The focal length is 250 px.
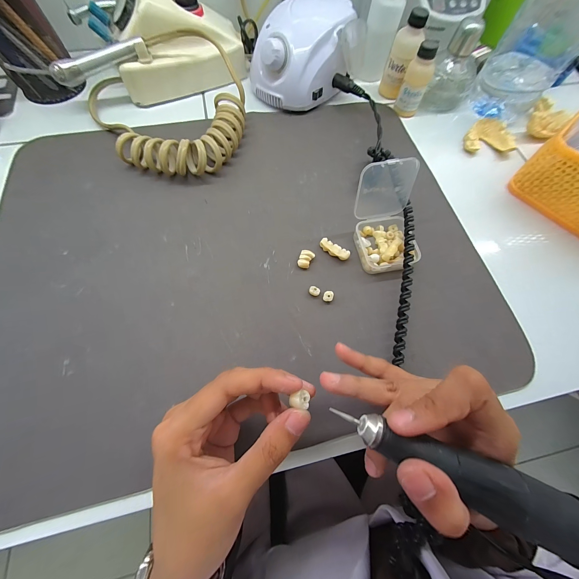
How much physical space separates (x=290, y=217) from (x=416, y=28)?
277mm

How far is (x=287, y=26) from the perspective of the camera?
29.2cm

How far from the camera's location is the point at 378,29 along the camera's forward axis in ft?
1.079

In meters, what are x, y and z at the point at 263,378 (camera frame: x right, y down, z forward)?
(-0.015, 0.050, 0.140)

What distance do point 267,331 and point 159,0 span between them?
398 millimetres

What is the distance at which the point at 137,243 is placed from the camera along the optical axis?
256 mm

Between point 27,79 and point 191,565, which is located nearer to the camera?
point 191,565

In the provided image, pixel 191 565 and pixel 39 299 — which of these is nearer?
pixel 191 565

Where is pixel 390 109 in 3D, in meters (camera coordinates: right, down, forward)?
(0.144, -0.257, 0.353)

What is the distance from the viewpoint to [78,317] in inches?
8.74

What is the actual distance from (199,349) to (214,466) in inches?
3.87

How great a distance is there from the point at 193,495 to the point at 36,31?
1.615 ft

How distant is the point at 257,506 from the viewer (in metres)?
0.322

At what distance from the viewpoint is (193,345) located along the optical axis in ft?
0.725

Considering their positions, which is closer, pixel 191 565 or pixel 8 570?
pixel 191 565

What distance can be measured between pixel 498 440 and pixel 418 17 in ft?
1.407

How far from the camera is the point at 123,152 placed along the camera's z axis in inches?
10.60

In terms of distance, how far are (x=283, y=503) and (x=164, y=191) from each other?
409 mm

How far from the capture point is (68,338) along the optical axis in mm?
215

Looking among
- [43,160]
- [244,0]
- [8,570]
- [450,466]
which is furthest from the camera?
[8,570]

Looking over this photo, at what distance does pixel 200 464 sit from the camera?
13.8cm

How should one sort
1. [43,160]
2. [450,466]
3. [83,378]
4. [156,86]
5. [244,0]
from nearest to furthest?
[450,466]
[83,378]
[43,160]
[156,86]
[244,0]

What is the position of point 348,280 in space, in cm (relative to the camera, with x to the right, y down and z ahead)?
(6.0, -0.9, 25.1)
